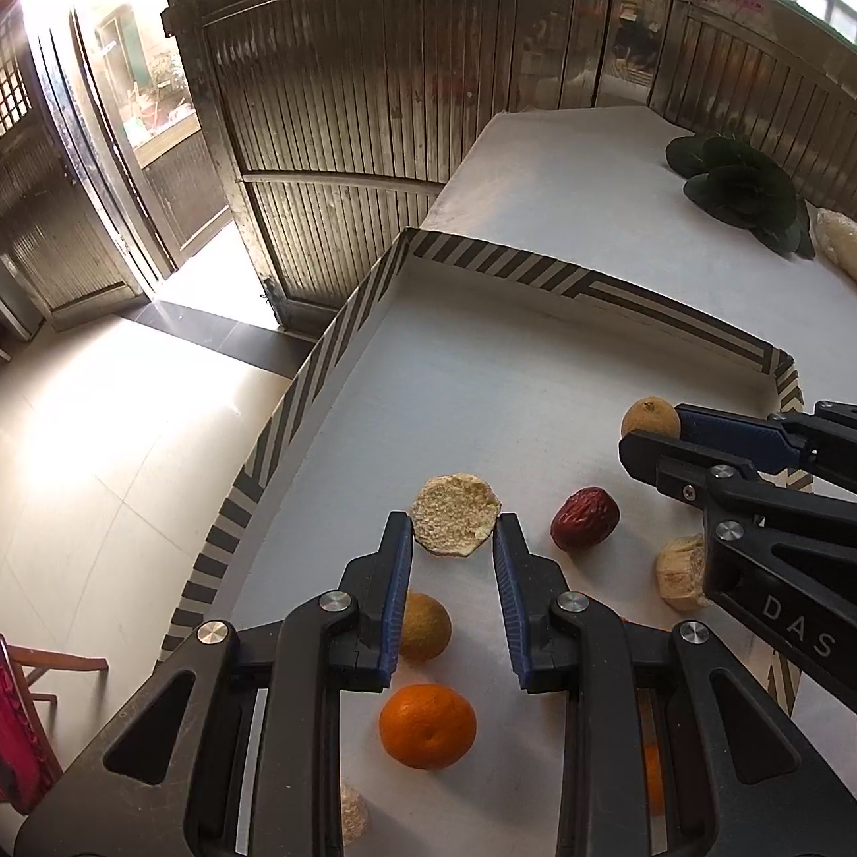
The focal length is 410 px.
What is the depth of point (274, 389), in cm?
114.6
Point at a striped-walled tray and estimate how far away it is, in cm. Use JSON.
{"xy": [541, 272], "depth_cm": 18.9}
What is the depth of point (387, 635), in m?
0.074
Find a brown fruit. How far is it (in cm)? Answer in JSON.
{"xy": [589, 516], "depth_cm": 14.2}
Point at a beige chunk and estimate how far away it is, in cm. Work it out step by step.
Pixel: (453, 513)
Opposite edges: (432, 552), (475, 475)
Span in pixels = sqrt((475 - 432)**2 + (552 - 475)**2) = 88 px
Actual span ~ 2.7 cm
Depth = focal length * actual span / span in pixels = 410 * 2.7 / 88 = 12.6 cm
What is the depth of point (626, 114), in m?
0.369
